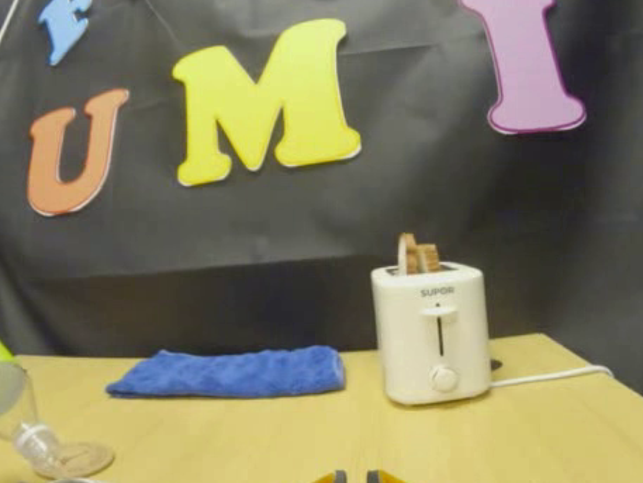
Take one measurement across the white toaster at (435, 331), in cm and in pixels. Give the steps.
Physical size ≈ 12.2 cm
Opposite edges: (377, 338), (487, 326)
Size in pixels = √((487 - 377)² + (338 - 326)²) = 111 px
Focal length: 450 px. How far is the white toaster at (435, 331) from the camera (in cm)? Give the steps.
Distance from the camera = focal length × physical size / size in pixels = 450 × 12.2 / 111 = 49.5 cm
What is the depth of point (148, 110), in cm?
77.7
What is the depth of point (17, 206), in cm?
81.0
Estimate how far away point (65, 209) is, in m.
0.801
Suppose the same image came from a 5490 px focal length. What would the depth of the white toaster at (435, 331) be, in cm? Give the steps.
Distance from the camera = focal length × physical size / size in pixels = 5490 × 12.2 / 111 = 603.4 cm
